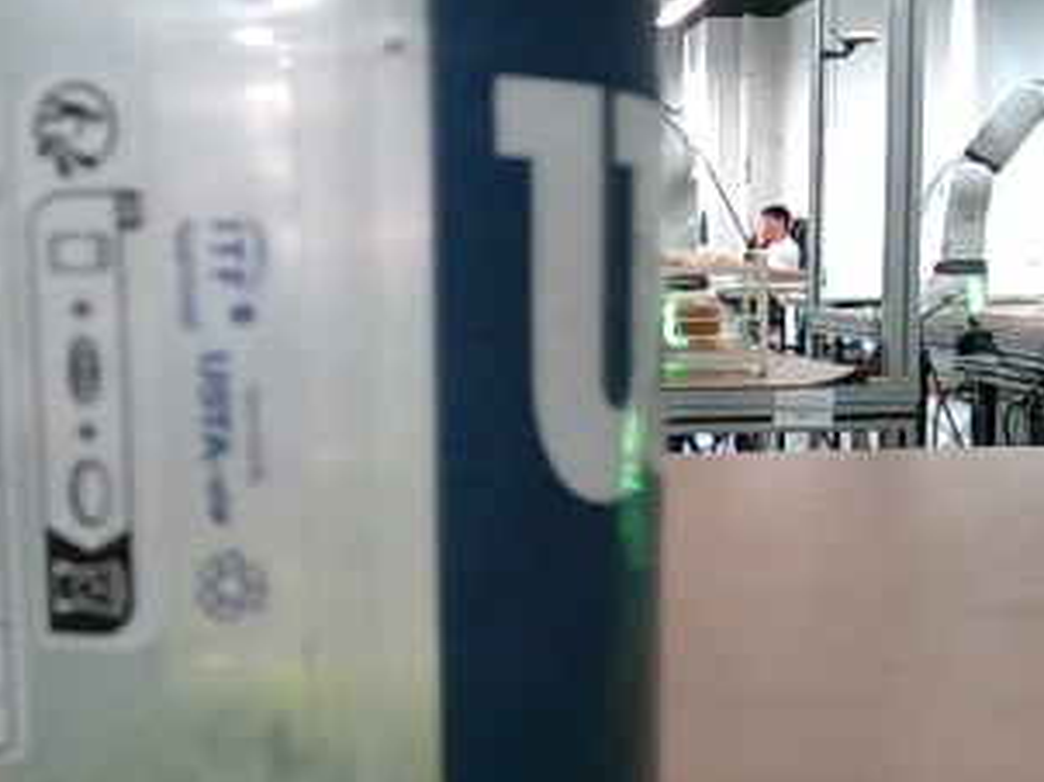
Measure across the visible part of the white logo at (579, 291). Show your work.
Real span ≈ 3.1 cm
Edges: (579, 84), (579, 493)
Apparent span = 493 - 84 = 409 px
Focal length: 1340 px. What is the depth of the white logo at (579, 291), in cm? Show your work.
Depth = focal length · real span / apparent span = 1340 · 3.1 / 409 = 10.2 cm
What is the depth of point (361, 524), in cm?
9.8
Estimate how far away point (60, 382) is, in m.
0.097
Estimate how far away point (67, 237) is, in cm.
9.4
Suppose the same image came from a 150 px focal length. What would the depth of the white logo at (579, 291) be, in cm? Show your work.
Depth = focal length · real span / apparent span = 150 · 3.1 / 409 = 1.1 cm
